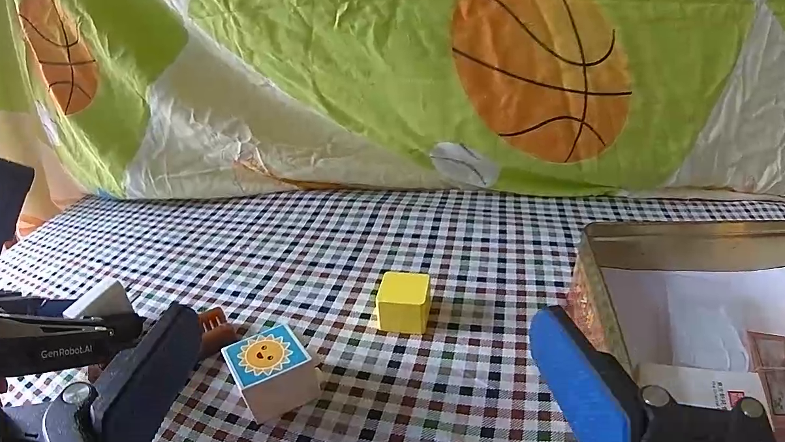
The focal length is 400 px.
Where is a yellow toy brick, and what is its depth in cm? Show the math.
Position in the image: (404, 295)
Endpoints: (400, 332), (405, 272)
Size in the image = sqrt((405 - 400)^2 + (332 - 272)^2) = 60 px
True size: about 3.7 cm
Depth = focal length * true size / size in the image = 400 * 3.7 / 60 = 24.7 cm
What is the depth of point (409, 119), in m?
0.329
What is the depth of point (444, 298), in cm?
25.3
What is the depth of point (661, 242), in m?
0.213
